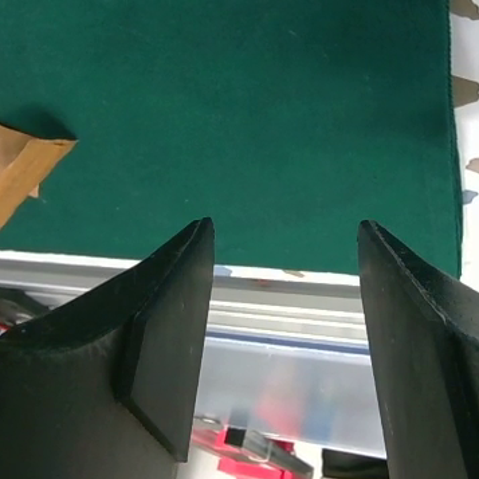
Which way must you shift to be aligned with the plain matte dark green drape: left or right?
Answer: left
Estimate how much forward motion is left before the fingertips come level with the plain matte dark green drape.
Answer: 3.5 centimeters
